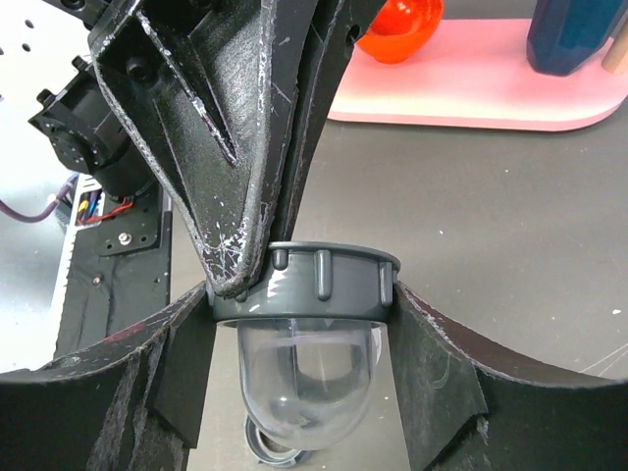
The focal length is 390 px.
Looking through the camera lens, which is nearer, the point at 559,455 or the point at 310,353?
the point at 559,455

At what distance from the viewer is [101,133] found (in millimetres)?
352

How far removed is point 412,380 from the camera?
11.0 cm

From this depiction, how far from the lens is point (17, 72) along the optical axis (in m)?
0.32

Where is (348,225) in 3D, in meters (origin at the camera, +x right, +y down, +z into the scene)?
(0.037, -0.014, 0.407)

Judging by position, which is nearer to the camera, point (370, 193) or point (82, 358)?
point (82, 358)

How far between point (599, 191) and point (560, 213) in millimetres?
49

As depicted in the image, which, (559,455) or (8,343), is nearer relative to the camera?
(559,455)

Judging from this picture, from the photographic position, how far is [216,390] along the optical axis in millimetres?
342

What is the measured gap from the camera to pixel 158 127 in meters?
0.11

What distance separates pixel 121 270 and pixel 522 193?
43.4 centimetres

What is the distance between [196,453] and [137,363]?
29.4cm

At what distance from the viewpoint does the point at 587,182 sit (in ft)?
1.29

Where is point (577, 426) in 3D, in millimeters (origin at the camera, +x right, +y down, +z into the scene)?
(34, 24, 48)

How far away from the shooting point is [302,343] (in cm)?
11.2

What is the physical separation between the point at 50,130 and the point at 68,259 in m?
0.15

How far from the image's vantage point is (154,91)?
11.1cm
